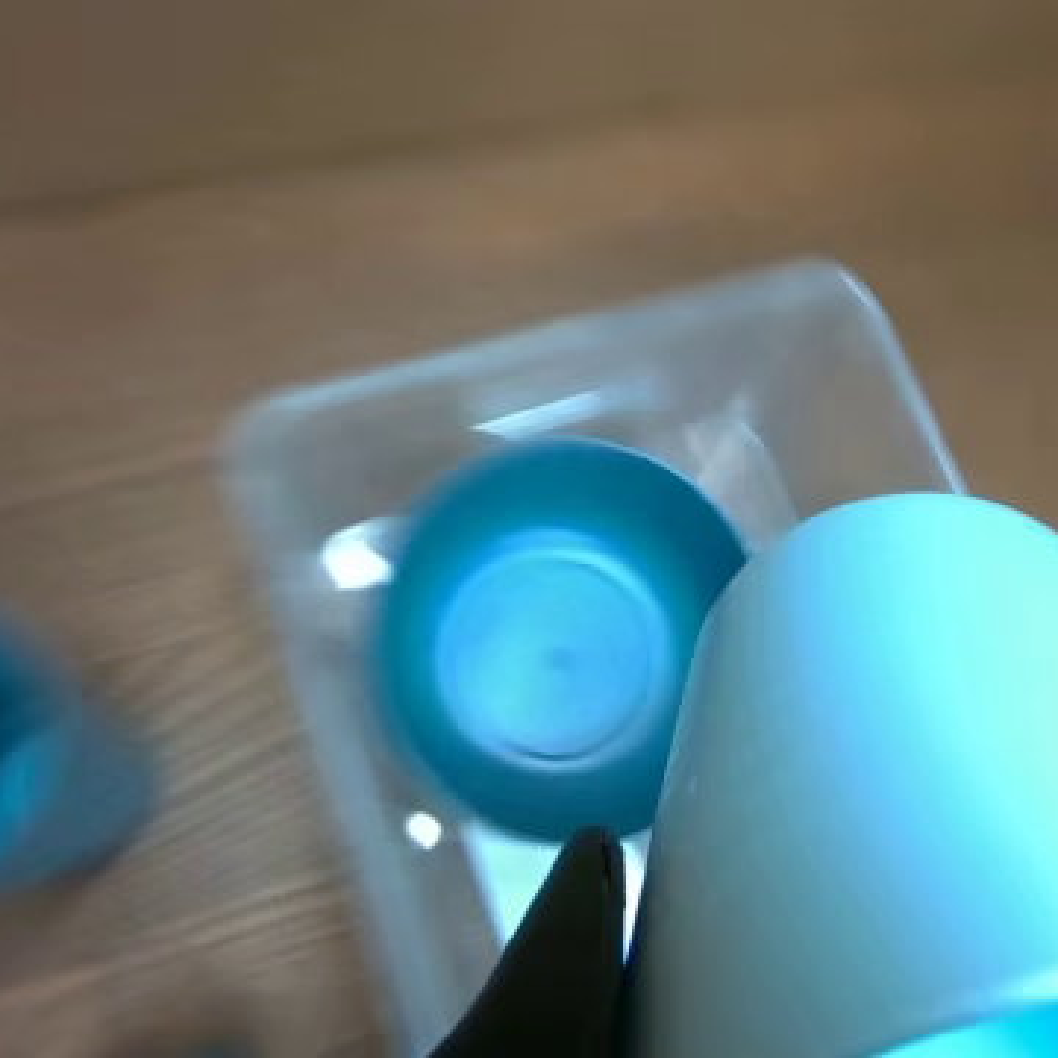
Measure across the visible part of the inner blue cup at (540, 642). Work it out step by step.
Actual span ≈ 16.4 cm
Edge pixels: (479, 812), (612, 444)
Apparent span = √((612 − 479)² + (812 − 444)²) = 391 px
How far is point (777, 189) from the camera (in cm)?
59.9
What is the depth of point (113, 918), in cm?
40.7
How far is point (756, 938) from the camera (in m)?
0.07
